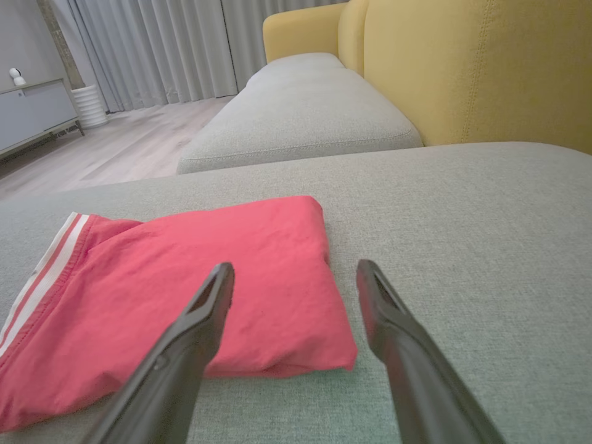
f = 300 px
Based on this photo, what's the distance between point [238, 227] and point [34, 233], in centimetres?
Around 28.4cm, point to point.
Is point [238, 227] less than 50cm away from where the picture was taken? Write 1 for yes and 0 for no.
1
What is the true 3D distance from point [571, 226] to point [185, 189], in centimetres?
Around 40.0cm, point to point.
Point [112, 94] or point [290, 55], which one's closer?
It's point [290, 55].
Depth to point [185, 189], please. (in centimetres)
That's 39.4cm.
